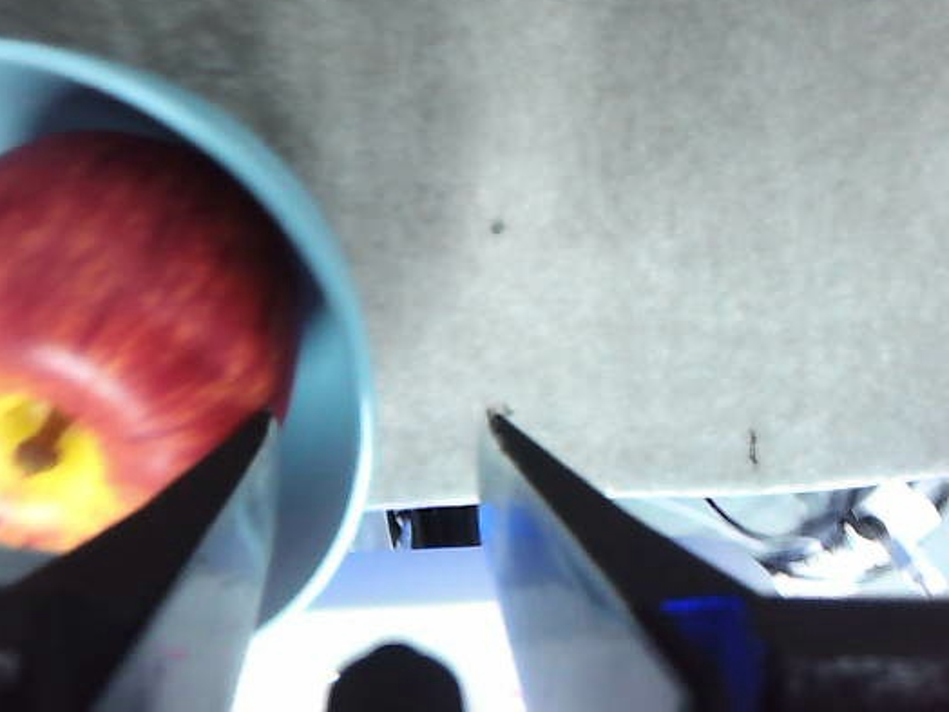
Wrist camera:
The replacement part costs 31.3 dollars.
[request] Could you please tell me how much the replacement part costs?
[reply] 31.3 dollars
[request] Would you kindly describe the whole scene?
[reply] A light blue bowl holding a red and yellow apple sits at the left on a grey surface with a few small dark marks. Two dark-edged gripper fingers reach in from the bottom, one of them over the bowl. Beyond the edge of the surface, there are some cables and a bright white area.
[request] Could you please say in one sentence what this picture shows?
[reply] A close view from a gripper shows a red apple with a yellow patch around its stem, sitting in a light blue bowl on a grey surface.
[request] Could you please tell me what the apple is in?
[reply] A light blue bowl
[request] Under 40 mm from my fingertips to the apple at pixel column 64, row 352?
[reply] no
